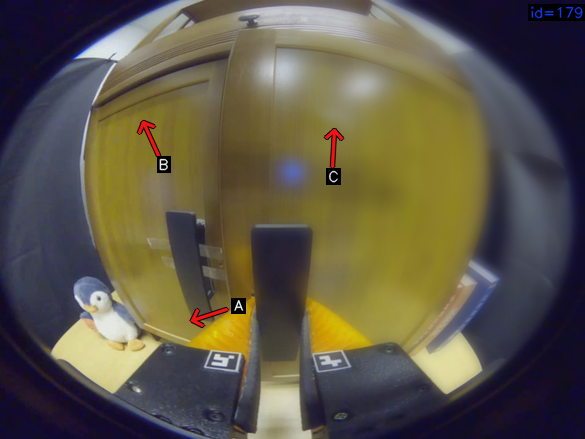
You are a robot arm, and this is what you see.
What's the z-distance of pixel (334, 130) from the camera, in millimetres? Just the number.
136
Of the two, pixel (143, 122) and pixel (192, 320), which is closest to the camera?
pixel (143, 122)
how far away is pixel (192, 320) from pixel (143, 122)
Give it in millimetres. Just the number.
318
